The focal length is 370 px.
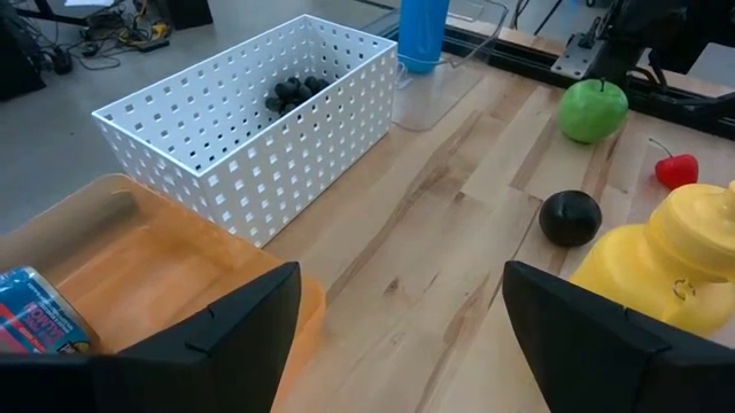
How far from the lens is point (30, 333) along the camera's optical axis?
246 mm

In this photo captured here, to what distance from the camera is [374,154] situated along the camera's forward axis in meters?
0.48

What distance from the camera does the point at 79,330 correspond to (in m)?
0.26

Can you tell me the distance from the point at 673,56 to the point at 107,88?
8.638ft

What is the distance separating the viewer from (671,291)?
0.622 ft

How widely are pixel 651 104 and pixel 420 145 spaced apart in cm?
37.1

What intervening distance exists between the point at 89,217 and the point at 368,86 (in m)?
0.31

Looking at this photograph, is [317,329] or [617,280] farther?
[317,329]

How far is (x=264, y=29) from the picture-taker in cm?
282.5

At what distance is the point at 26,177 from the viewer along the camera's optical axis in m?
1.66

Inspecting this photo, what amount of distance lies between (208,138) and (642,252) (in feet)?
1.38

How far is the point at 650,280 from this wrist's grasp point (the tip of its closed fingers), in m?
0.16

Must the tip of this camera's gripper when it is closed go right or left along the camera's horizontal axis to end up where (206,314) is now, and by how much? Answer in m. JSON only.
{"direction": "left", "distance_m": 0.041}

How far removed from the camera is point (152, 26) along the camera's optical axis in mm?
2678

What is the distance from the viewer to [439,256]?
37.6 cm

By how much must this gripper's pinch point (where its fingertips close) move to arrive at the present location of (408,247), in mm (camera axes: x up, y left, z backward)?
(-19, -28, -273)

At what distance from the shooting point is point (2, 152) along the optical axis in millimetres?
1768

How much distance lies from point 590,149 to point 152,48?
289.2 cm

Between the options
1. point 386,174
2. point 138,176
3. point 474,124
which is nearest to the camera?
point 138,176

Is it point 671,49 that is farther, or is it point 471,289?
point 671,49

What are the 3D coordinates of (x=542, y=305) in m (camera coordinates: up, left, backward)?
(-0.022, -0.040, -0.086)

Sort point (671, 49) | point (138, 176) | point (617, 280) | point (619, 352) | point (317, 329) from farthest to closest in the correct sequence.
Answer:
point (671, 49), point (138, 176), point (317, 329), point (617, 280), point (619, 352)

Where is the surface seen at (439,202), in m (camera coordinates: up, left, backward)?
(0.008, -0.078, -0.426)

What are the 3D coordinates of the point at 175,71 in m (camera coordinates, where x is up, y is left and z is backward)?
(0.880, 1.244, -2.350)

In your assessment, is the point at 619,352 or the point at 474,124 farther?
the point at 474,124

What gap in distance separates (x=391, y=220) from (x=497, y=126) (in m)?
0.24

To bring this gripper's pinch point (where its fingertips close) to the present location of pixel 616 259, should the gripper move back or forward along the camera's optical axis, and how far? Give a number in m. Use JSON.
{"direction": "forward", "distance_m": 0.099}
